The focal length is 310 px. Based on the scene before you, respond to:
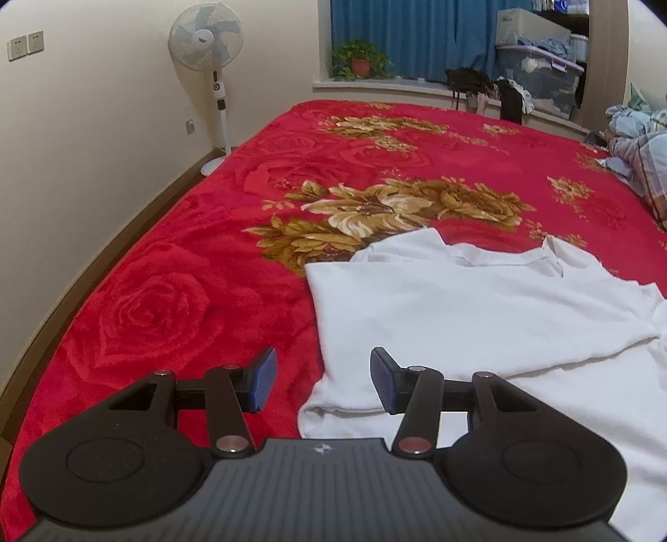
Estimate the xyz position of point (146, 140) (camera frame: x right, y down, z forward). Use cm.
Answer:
(-94.5, -73.0, 132.4)

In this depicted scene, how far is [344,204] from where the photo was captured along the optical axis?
1.628 feet

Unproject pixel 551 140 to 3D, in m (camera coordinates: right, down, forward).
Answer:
(1.079, -0.658, 1.078)

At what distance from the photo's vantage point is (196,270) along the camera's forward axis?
364 mm

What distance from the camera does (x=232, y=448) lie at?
5.8 centimetres

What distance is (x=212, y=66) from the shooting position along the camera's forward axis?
1.399 metres

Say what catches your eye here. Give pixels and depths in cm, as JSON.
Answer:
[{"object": "bed", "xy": [188, 292], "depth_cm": 33.4}]

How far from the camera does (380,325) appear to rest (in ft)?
0.902

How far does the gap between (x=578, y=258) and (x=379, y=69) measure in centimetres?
209.4

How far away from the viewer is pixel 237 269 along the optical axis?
367 mm

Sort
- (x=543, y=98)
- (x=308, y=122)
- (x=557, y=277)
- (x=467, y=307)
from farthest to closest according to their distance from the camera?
(x=543, y=98), (x=308, y=122), (x=557, y=277), (x=467, y=307)

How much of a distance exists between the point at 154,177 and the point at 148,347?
1.534m

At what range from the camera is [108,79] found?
93.5 cm

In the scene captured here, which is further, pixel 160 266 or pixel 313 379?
pixel 160 266

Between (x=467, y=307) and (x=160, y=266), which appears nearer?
(x=467, y=307)

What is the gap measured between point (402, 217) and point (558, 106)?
2.126 meters

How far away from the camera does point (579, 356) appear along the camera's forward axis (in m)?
0.233

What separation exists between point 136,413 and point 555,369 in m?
0.322
